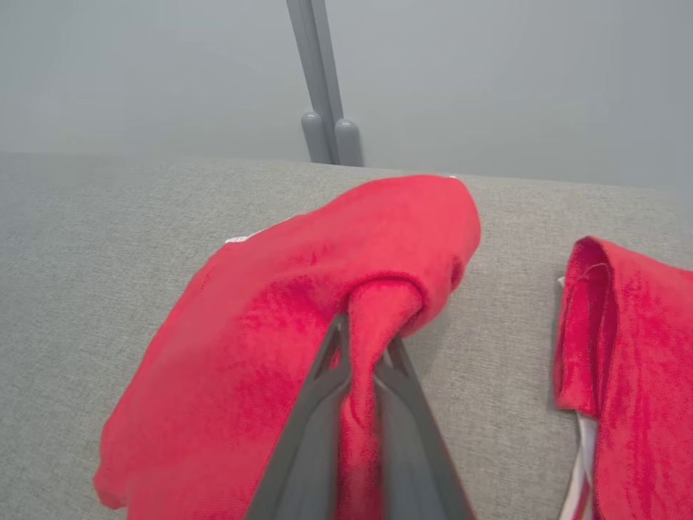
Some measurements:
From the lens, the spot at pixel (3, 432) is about 19cm away.
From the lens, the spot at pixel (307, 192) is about 31cm away.
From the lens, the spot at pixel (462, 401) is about 17cm away.
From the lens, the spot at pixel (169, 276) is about 26cm away.
